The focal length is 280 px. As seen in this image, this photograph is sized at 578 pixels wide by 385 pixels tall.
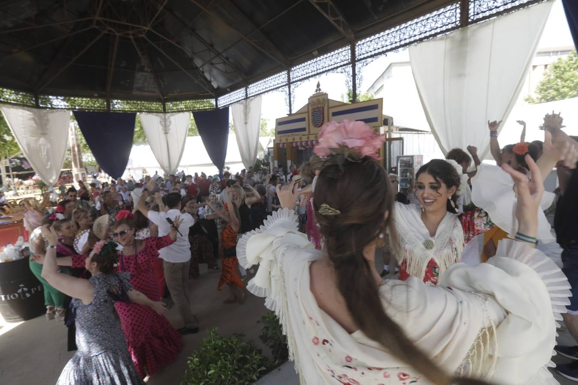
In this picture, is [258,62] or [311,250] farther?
[258,62]

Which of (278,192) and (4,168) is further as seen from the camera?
(4,168)

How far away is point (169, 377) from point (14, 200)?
9.44 metres

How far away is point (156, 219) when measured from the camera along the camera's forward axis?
9.63ft

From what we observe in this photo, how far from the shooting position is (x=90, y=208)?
4.69m

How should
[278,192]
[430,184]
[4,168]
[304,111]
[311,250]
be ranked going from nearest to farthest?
[311,250], [278,192], [430,184], [304,111], [4,168]

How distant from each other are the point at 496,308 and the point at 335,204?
18.5 inches

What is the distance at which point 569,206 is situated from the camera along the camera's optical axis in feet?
6.25

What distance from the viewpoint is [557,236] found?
79.7 inches

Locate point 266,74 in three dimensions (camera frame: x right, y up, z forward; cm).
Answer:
(-70, 374, 880)

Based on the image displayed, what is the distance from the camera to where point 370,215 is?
0.75 m

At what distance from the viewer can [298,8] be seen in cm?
621

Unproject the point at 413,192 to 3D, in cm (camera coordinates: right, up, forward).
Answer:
(164, 0, 367)

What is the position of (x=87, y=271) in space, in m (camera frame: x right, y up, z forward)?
(-1.88, -0.74, 2.59)

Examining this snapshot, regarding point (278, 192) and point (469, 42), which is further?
point (469, 42)

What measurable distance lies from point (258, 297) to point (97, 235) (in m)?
1.96

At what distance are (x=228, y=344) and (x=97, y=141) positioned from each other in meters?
10.00

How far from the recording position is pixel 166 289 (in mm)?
3760

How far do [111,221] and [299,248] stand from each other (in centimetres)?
362

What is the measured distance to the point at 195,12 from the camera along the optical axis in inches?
288

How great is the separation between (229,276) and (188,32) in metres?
7.73

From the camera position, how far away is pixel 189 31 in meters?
8.10

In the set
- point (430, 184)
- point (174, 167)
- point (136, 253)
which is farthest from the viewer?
point (174, 167)
